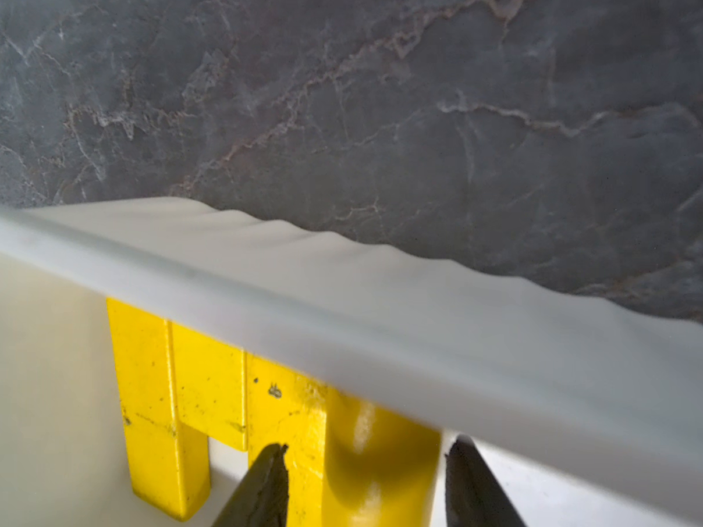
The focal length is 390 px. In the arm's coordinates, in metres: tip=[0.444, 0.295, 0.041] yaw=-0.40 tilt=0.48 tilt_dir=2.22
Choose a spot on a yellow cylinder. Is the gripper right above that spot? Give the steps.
Yellow cylinder: at (378, 519)
Going straight down, the gripper lands at: (364, 475)
Offset right in the picture ≈ 0.006 m
Offset up in the picture ≈ -0.003 m
Picture right, in the arm's axes = (cos(yaw), sin(yaw)) = (cos(-0.40), sin(-0.40)) = (0.921, -0.389)
Picture up, in the arm's axes = (-sin(yaw), cos(yaw)) = (0.389, 0.921)
Move = offset right × picture right + offset up × picture up = 0.006 × (0.921, -0.389) + (-0.003) × (0.389, 0.921) = (0.004, -0.005) m
Goal = tip + move = (0.444, 0.295) + (0.004, -0.005) = (0.448, 0.290) m
Length of the move = √(0.004² + (-0.005)²) = 0.006 m
Lined up (within 0.02 m)? 0.006 < 0.02, so yes
